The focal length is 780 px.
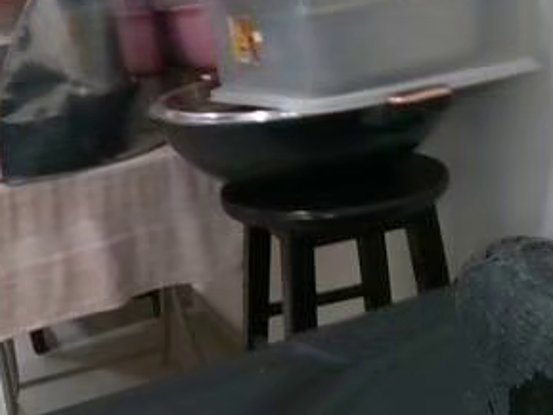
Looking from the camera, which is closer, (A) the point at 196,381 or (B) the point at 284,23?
(A) the point at 196,381

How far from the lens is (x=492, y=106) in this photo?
94.8 cm

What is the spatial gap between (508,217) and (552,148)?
110mm

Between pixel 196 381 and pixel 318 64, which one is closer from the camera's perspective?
pixel 196 381

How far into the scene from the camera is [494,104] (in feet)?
3.10

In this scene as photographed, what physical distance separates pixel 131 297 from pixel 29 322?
145 millimetres

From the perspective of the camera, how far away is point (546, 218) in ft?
3.02

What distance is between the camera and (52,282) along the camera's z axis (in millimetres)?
1027

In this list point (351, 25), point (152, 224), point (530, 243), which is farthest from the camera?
point (152, 224)

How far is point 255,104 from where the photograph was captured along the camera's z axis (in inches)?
33.38

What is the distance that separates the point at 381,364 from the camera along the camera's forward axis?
453 millimetres

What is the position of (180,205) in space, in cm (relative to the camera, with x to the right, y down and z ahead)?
(-13.3, -0.2, 107.1)

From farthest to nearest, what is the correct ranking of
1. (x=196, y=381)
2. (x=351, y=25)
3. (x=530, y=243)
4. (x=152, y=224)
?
(x=152, y=224) > (x=351, y=25) > (x=196, y=381) > (x=530, y=243)

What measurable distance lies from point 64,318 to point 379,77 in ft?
1.79

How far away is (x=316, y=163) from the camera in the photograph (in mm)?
825

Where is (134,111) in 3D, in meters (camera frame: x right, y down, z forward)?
(-0.202, -0.136, 1.090)

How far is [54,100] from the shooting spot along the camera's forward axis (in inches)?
39.16

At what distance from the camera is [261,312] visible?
3.370 ft

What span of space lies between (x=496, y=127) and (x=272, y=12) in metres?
0.32

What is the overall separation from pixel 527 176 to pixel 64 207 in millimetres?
567

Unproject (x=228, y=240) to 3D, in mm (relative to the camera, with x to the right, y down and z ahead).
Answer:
(-70, 48, 1117)

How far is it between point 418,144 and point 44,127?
47.1 cm

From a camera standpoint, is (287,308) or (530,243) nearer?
(530,243)
